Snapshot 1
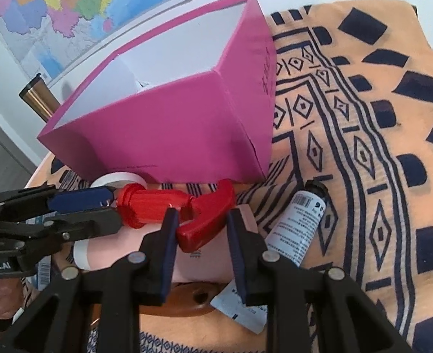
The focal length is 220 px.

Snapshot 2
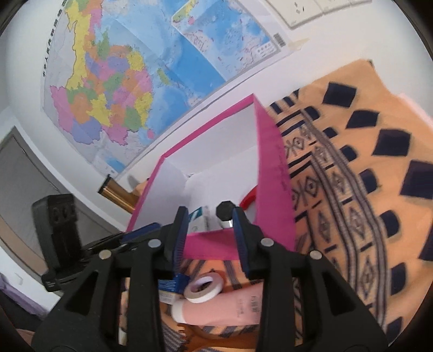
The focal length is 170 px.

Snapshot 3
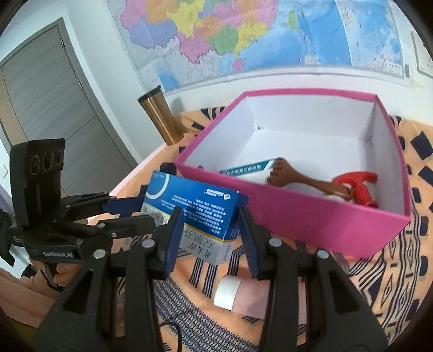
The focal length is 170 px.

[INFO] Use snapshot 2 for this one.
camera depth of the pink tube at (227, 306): 149 mm
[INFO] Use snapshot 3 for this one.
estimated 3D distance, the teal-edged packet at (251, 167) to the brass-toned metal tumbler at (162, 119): 354 mm
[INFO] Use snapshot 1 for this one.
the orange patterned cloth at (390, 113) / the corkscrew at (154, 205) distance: 219 mm
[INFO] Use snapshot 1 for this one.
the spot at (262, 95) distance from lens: 180 mm
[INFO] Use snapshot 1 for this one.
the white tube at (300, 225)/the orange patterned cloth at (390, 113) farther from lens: the orange patterned cloth
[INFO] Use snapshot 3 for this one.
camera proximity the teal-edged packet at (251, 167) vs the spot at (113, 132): the teal-edged packet at (251, 167)
